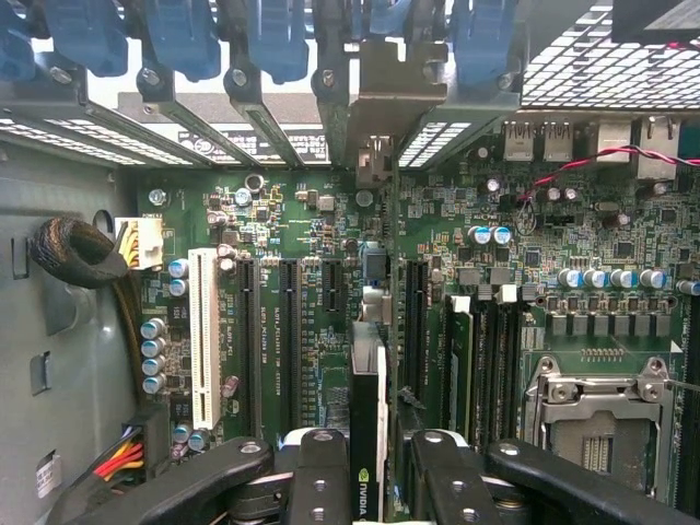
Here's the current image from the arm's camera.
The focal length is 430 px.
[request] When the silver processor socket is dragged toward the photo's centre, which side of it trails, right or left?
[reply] right
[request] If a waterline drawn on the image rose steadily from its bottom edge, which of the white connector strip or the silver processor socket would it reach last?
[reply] the white connector strip
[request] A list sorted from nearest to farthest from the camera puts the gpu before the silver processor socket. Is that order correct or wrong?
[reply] correct
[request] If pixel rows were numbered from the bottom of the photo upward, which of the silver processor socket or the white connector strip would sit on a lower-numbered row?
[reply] the silver processor socket
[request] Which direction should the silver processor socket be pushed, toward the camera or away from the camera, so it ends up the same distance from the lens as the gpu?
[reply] toward the camera
